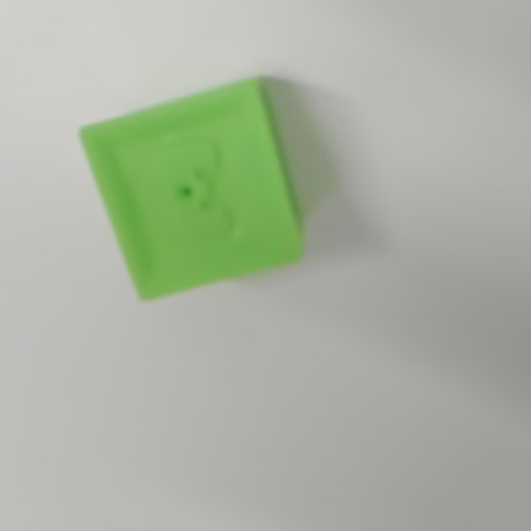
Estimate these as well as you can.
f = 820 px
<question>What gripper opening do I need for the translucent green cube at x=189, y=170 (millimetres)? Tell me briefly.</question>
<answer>A grasp on the translucent green cube at x=189, y=170 requires a jaw opening of about 55mm.</answer>
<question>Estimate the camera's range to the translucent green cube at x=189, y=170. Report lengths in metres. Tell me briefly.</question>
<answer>In camera coordinates, the translucent green cube at x=189, y=170 has a depth of 0.25m.</answer>
